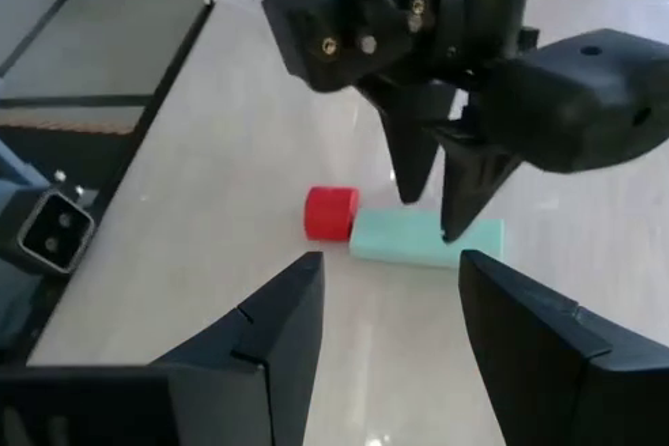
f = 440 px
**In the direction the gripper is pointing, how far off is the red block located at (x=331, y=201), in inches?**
~6.5 in

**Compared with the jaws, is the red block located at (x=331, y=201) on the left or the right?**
left

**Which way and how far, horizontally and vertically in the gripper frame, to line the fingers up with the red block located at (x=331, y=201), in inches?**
left 1.2 in and down 1.7 in

